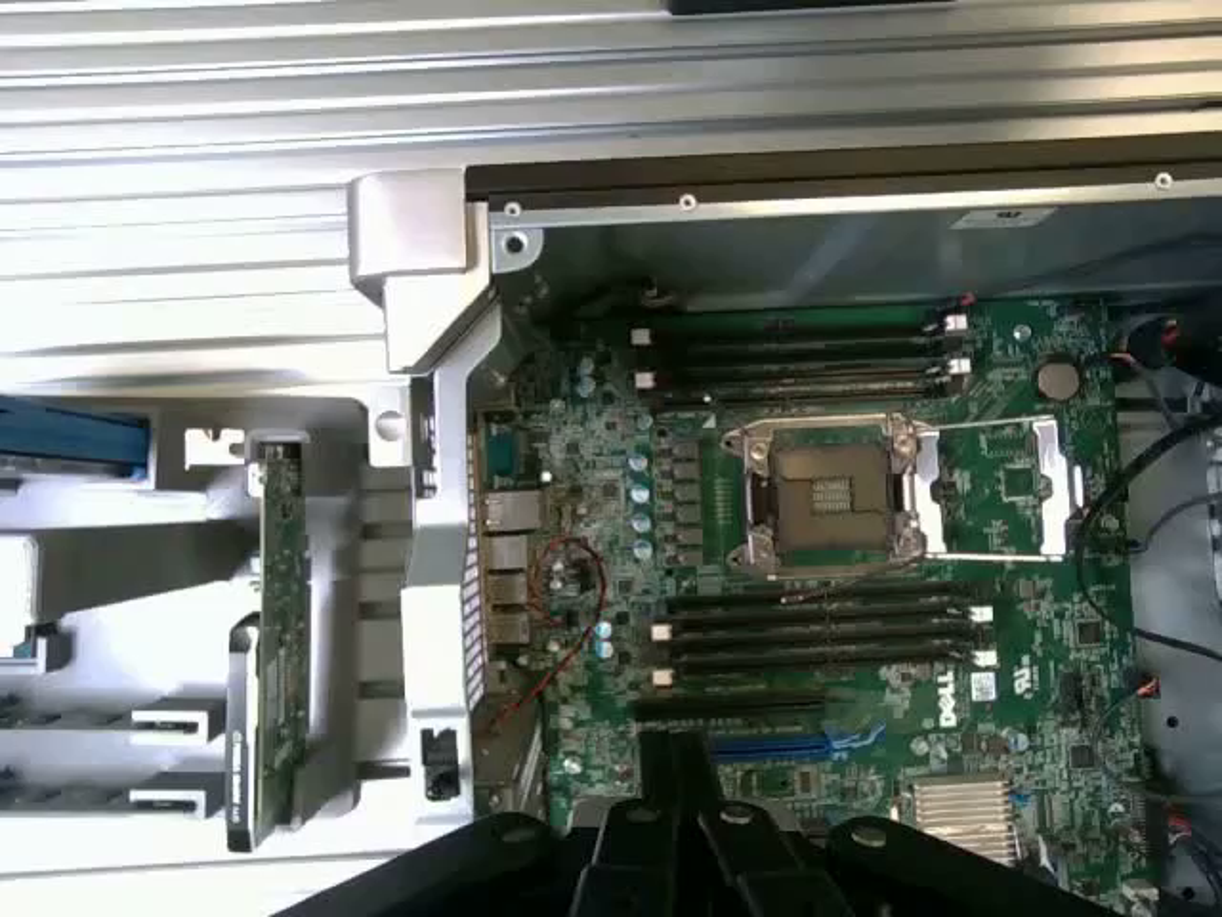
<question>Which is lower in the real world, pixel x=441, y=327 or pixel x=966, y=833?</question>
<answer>pixel x=966, y=833</answer>
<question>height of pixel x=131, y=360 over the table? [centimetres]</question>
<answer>0.0</answer>
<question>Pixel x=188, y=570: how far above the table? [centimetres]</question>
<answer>4.6</answer>
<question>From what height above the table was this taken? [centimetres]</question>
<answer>37.7</answer>
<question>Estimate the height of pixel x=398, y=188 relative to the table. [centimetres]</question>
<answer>16.8</answer>
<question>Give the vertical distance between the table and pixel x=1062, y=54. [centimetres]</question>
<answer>0.0</answer>
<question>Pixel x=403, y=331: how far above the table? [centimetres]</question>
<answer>16.4</answer>
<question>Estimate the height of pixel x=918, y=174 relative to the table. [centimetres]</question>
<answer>16.3</answer>
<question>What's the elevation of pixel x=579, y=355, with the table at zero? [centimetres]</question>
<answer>1.5</answer>
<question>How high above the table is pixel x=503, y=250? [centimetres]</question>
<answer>16.4</answer>
